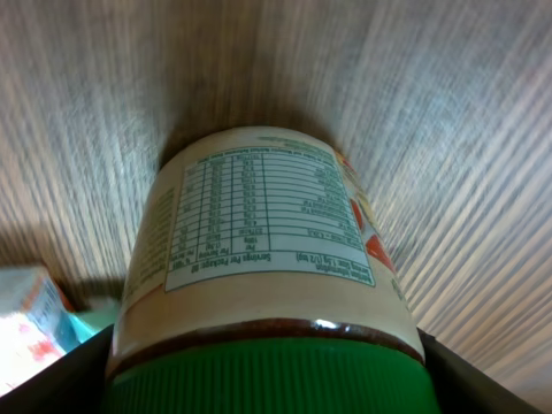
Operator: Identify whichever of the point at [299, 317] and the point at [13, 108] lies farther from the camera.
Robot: The point at [13, 108].
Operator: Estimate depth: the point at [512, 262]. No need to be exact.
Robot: 16 centimetres.
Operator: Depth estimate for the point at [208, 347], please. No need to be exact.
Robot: 6 centimetres.
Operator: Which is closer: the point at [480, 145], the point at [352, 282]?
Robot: The point at [352, 282].
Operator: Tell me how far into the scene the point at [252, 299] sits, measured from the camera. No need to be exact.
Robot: 6 centimetres.
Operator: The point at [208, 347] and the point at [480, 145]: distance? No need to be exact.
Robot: 10 centimetres.
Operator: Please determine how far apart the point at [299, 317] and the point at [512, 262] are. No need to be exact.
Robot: 13 centimetres.
